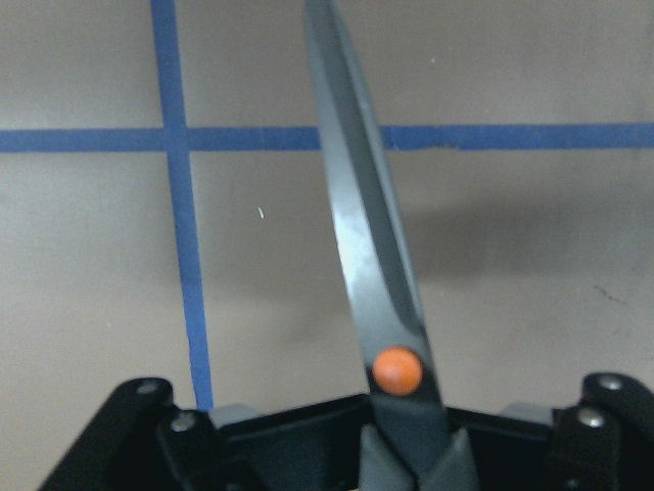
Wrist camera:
**Question:** Is the separation between the spot at pixel (18,362) and the camera under 100 millimetres? Answer yes or no.
**Answer:** no

**Question:** Is it the case that the spot at pixel (569,416) lies farther from the camera than the spot at pixel (81,150)? Answer yes or no.
**Answer:** no

**Question:** Find the depth of the spot at pixel (101,246). Answer in mm.
**Answer:** 210 millimetres

**Question:** Please give distance of the spot at pixel (569,416) from the spot at pixel (106,99). Answer in mm.
**Answer:** 198 millimetres

**Question:** Distance of the spot at pixel (573,317) from the lens in mm?
**Answer:** 202 millimetres

**Question:** how far away is the spot at pixel (295,362) from the camera in this shot
Answer in mm.
**Answer:** 216 millimetres

**Question:** Say the depth of the spot at pixel (106,99). Answer in mm.
**Answer:** 196 millimetres

**Question:** what's the real distance the spot at pixel (295,362) to the spot at pixel (18,362)
Answer in mm.
**Answer:** 134 millimetres

